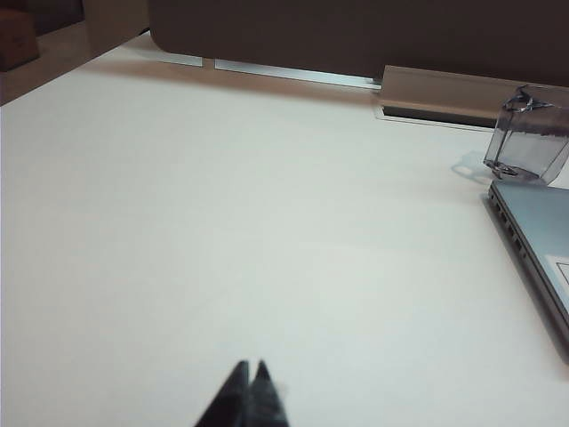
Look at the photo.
- Please say distance from gripper finger tip until the laptop.
- 387 millimeters
